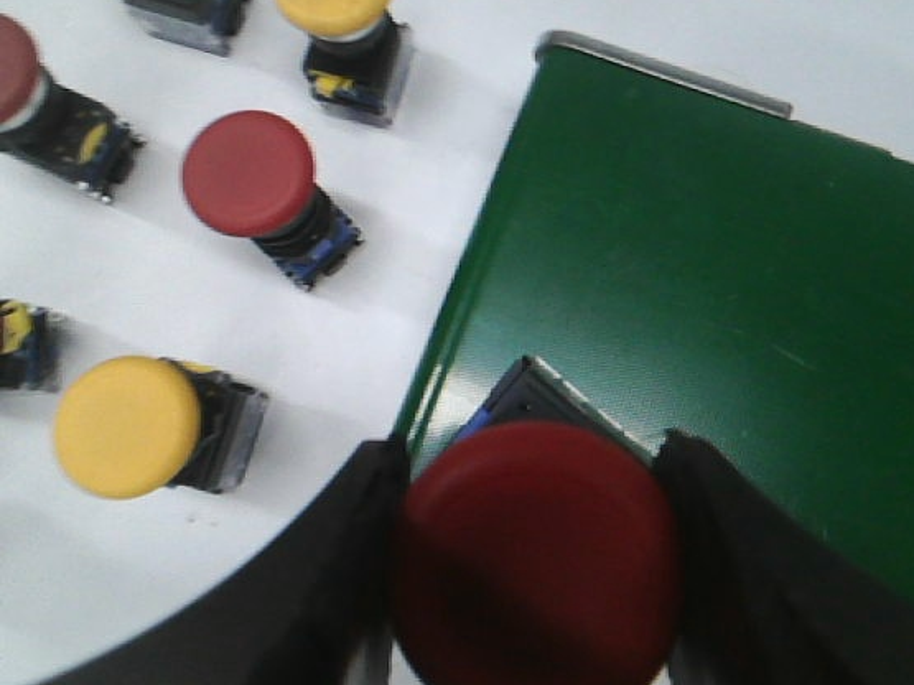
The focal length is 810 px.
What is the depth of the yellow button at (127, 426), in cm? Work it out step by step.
Real span ≈ 3.8 cm
Edge pixels: (79, 378), (176, 474)
Apparent span = √((176 − 79)² + (474 − 378)²) = 136 px
Distance from the camera = focal length × real span ÷ apparent span = 810 × 3.8 ÷ 136 = 22.6 cm
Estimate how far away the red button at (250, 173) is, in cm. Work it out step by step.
Real span ≈ 3.7 cm
Edge pixels: (183, 173), (313, 173)
Apparent span = 313 − 183 = 130 px
Distance from the camera = focal length × real span ÷ apparent span = 810 × 3.7 ÷ 130 = 23.1 cm
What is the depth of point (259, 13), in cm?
32.4
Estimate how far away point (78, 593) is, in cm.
28.2
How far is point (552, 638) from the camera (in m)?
0.101
